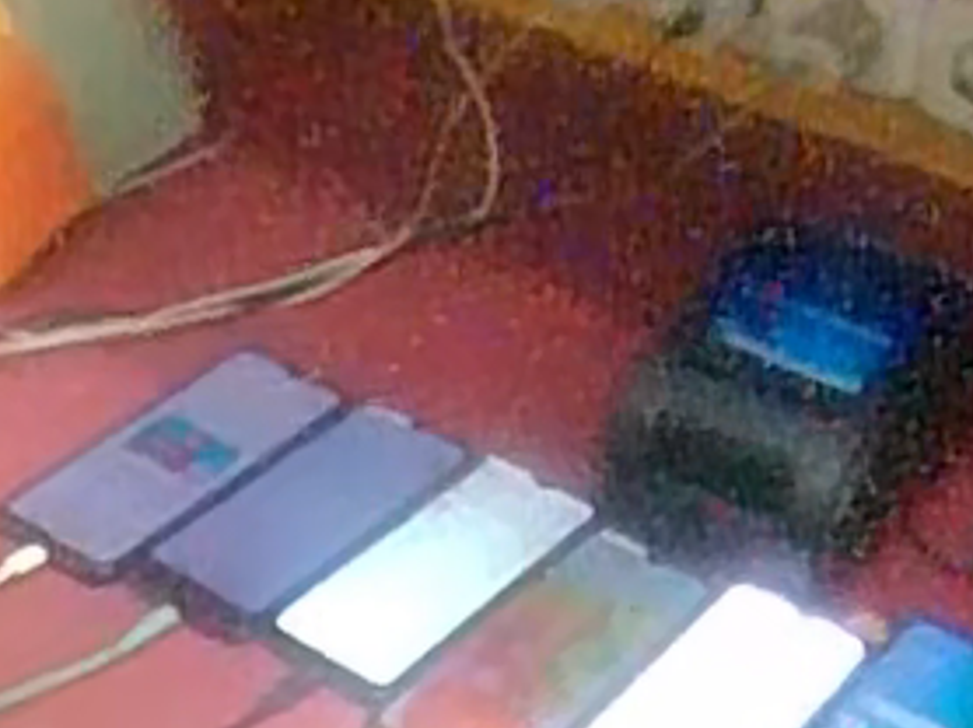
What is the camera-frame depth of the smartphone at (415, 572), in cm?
94.8
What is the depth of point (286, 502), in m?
0.975
